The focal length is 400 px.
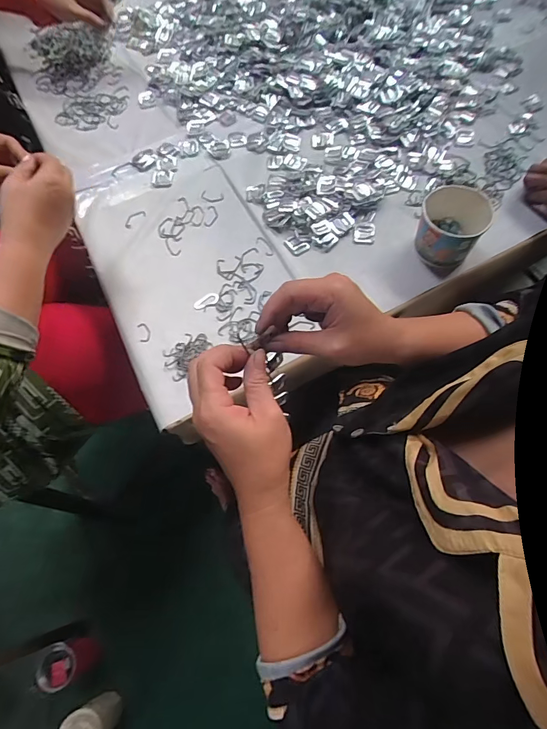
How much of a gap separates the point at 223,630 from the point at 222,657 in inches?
2.94

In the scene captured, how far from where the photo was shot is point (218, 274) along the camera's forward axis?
2.015 ft

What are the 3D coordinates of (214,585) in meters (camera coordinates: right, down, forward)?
(-0.205, 0.761, 1.381)

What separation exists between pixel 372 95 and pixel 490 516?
81.3cm

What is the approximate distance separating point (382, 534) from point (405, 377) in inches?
7.01

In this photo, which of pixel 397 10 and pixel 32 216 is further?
pixel 397 10

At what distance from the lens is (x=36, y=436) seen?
618mm

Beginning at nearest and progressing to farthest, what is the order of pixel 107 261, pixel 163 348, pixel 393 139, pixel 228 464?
pixel 228 464 < pixel 163 348 < pixel 107 261 < pixel 393 139

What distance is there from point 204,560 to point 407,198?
4.224 ft

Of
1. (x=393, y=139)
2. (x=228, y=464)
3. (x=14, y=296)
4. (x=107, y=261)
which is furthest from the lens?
(x=393, y=139)

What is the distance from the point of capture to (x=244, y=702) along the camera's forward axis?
1257 mm

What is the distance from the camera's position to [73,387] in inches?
24.18

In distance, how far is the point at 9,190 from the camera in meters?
0.455

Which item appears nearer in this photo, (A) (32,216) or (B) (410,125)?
(A) (32,216)

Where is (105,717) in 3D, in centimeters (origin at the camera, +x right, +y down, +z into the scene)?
(-41.3, 87.2, 98.8)

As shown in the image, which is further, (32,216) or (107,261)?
(107,261)

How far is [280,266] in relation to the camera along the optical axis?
2.016ft

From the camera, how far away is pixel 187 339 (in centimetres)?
56.7

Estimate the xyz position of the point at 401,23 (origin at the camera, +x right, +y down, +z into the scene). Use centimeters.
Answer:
(27.5, -73.1, 85.9)

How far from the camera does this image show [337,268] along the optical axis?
0.616 m

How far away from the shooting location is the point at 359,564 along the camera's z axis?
0.231 metres

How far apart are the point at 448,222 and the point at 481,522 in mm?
538

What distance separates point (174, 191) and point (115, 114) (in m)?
0.251
